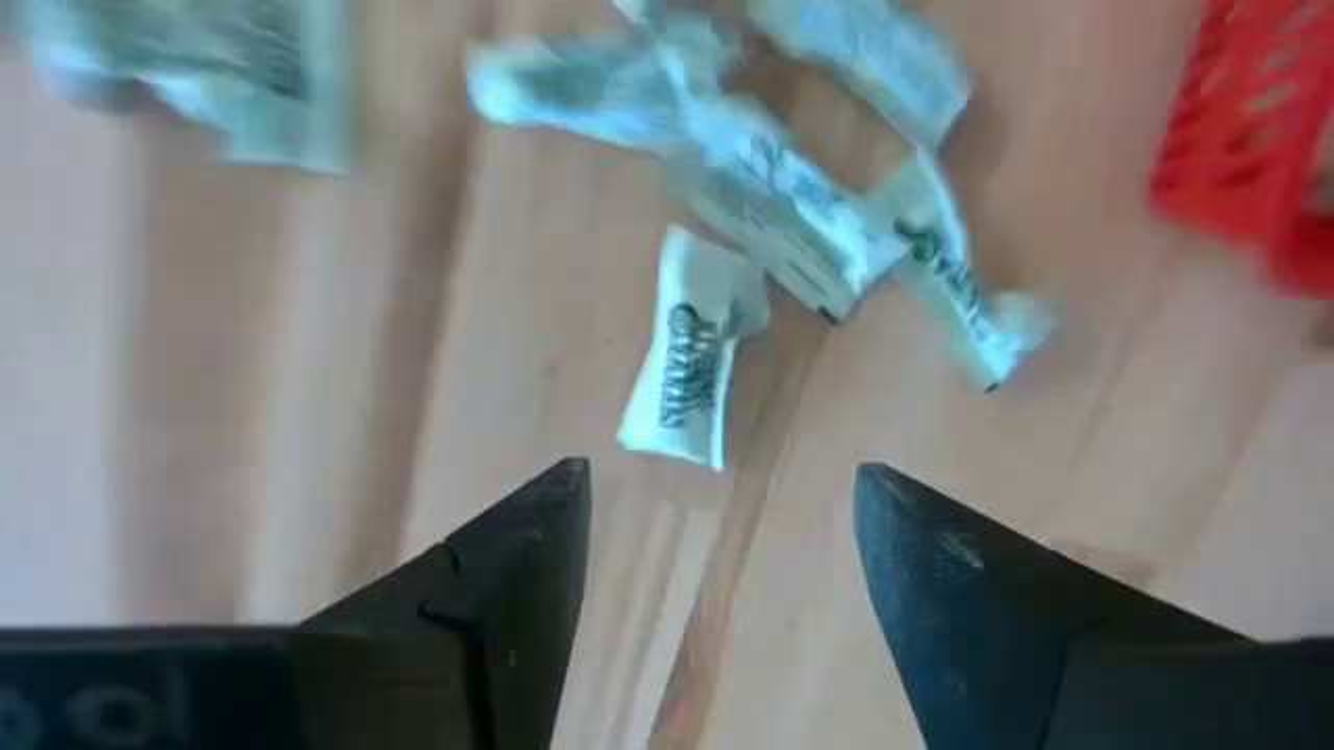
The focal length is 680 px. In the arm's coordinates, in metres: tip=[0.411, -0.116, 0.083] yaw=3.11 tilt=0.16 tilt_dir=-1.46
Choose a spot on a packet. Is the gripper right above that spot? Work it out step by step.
Packet: pixel (711, 280)
Where the gripper would land: (717, 406)
Offset right in the picture ≈ -0.002 m
Offset up in the picture ≈ 0.033 m
Picture right, in the arm's axes = (cos(yaw), sin(yaw)) = (cos(3.11), sin(3.11)) = (-1.000, 0.032)
Picture up, in the arm's axes = (-sin(yaw), cos(yaw)) = (-0.032, -1.000)
Move = offset right * picture right + offset up * picture up = -0.002 * (-1.000, 0.032) + 0.033 * (-0.032, -1.000) = (0.001, -0.033) m
New position = tip + move = (0.411, -0.116) + (0.001, -0.033) = (0.412, -0.149) m
Length of the move = sqrt(0.001^2 + (-0.033)^2) = 0.033 m
Lined up (within 0.02 m)? 0.033 >= 0.02, so no
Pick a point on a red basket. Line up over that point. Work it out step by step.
Red basket: pixel (1234, 176)
Where the gripper would land: (717, 406)
Offset right in the picture ≈ 0.099 m
Offset up in the picture ≈ 0.054 m
Picture right, in the arm's axes = (cos(yaw), sin(yaw)) = (cos(3.11), sin(3.11)) = (-1.000, 0.032)
Picture up, in the arm's axes = (-sin(yaw), cos(yaw)) = (-0.032, -1.000)
Move = offset right * picture right + offset up * picture up = 0.099 * (-1.000, 0.032) + 0.054 * (-0.032, -1.000) = (-0.101, -0.051) m
New position = tip + move = (0.411, -0.116) + (-0.101, -0.051) = (0.310, -0.167) m
Length of the move = sqrt((-0.101)^2 + (-0.051)^2) = 0.113 m
Already lined up (within 0.02 m)? 0.113 >= 0.02, so no
